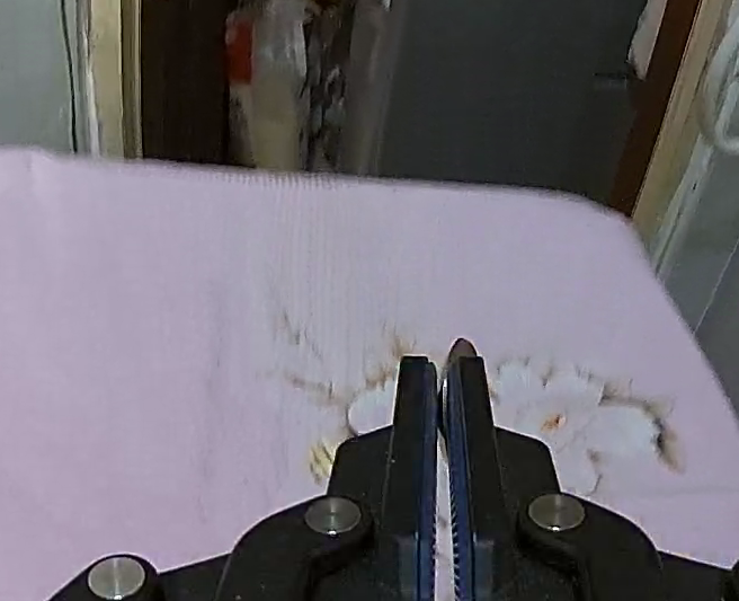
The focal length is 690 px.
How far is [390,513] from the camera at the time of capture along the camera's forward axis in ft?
0.281

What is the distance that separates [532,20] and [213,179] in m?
0.776

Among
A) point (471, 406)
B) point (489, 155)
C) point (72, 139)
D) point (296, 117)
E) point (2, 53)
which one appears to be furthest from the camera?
point (296, 117)

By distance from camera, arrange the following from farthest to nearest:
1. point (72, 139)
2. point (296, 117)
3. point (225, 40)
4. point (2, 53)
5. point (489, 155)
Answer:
1. point (296, 117)
2. point (225, 40)
3. point (489, 155)
4. point (72, 139)
5. point (2, 53)

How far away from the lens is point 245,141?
5.617 ft

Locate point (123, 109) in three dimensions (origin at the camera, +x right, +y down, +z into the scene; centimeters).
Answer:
(-29.3, -21.4, 75.7)

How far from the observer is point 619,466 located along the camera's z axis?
0.332 meters

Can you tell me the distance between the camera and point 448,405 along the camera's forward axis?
11.4 centimetres

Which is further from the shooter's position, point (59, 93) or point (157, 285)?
point (59, 93)

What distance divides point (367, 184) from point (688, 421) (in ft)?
0.896

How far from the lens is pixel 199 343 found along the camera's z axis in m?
0.369

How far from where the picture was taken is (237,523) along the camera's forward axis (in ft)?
0.954

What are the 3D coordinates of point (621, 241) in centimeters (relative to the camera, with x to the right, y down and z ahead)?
(18.1, -4.0, 47.6)

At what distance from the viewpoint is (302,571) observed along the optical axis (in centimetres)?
7.5

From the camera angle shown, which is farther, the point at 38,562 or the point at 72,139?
the point at 72,139

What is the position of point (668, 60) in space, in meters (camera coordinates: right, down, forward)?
(0.389, -0.307, 0.805)

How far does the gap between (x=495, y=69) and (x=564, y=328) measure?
0.799m

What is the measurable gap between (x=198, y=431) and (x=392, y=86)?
2.917 feet

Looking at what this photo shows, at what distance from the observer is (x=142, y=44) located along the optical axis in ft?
2.472

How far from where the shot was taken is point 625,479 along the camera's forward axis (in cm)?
32.6

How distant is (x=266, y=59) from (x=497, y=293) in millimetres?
1315

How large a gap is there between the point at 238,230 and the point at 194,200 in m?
0.043

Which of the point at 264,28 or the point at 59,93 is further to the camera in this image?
the point at 264,28
